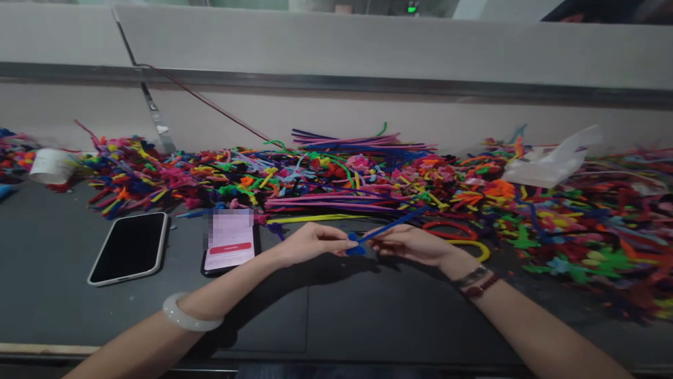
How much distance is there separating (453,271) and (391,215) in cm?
17.4

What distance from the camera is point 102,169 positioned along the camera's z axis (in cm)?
45.7

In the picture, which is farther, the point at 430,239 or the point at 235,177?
the point at 235,177

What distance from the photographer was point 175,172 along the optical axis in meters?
0.391

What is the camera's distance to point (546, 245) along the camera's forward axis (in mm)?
374

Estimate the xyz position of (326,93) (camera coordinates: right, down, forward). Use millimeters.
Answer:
(-32, -332, 599)

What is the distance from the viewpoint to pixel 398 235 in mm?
305

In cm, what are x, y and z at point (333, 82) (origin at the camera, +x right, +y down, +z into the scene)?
(-1.0, -35.0, 56.9)

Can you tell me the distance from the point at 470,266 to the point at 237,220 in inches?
14.49

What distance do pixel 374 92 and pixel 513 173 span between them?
1.345ft

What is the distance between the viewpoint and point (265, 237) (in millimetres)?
355

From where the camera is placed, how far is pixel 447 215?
1.497 feet

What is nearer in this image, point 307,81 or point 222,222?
point 222,222

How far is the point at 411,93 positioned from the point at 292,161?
0.376m

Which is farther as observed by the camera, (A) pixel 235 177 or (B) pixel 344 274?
(A) pixel 235 177

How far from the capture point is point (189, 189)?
43.3 cm

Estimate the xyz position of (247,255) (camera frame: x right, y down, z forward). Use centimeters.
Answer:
(-13.7, 13.4, 30.3)

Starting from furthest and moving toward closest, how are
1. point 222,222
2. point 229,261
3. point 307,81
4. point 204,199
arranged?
point 307,81
point 204,199
point 222,222
point 229,261

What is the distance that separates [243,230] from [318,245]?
163 millimetres

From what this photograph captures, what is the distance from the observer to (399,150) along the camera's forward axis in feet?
2.055

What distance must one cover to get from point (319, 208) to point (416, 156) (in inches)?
13.11

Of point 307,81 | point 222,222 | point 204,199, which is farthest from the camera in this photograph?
point 307,81

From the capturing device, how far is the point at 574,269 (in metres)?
0.325
